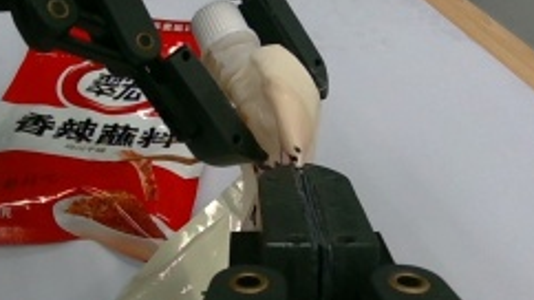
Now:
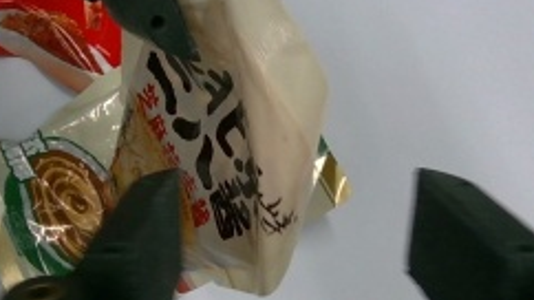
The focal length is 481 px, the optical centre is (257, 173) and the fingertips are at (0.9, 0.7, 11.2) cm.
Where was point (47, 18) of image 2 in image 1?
[110, 197]
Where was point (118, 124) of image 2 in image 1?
[190, 283]
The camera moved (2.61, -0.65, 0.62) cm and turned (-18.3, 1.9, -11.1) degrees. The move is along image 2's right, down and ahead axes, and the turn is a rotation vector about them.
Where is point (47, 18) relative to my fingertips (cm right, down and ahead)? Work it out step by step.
Match in image 1: (110, 197)
Lens distortion: small
Without the rotation = (110, 197) rotated by (18.3, -1.9, 11.1) degrees = (99, 8)
Shift in x = 99 - 47 = 52 px
Pixels from centre = 99 - 257 = -158 px
Depth = (focal length * move right - pixels from centre * move ahead) / shift = (481 * 2.61 - (-158) * 0.62) / 52 = (1255.41 - (-97.96)) / 52 = 1353.37 / 52 = 26.0 cm
Right of the camera = (x - centre x) * depth / focal length = (47 - 257) * 26.0 / 481 = -11.4 cm
Down from the camera = (y - centre y) * depth / focal length = (18 - 173) * 26.0 / 481 = -8.4 cm
From the fingertips = (right, down, depth) - fingertips = (-11.4, -8.4, 26.0) - (0.9, 0.7, 11.2) = (-12.3, -9.1, 14.8) cm
If I closed now, would that point be between the fingertips? no
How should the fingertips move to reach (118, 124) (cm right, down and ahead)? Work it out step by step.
Match in image 1: (190, 283)
Lens distortion: small
Without the rotation = (190, 283) rotated by (18.3, -1.9, 11.1) degrees = (170, 112)
Shift in x = 170 - 118 = 52 px
Pixels from centre = 170 - 257 = -87 px
Depth = (focal length * move right - pixels from centre * move ahead) / shift = (481 * 2.61 - (-87) * 0.62) / 52 = (1255.41 - (-53.94)) / 52 = 1309.35 / 52 = 25.2 cm
Right of the camera = (x - centre x) * depth / focal length = (118 - 257) * 25.2 / 481 = -7.3 cm
Down from the camera = (y - centre y) * depth / focal length = (124 - 173) * 25.2 / 481 = -2.6 cm
From the fingertips = (right, down, depth) - fingertips = (-7.3, -2.6, 25.2) - (0.9, 0.7, 11.2) = (-8.2, -3.3, 14.0) cm
If I closed now, would that point be between the fingertips? no
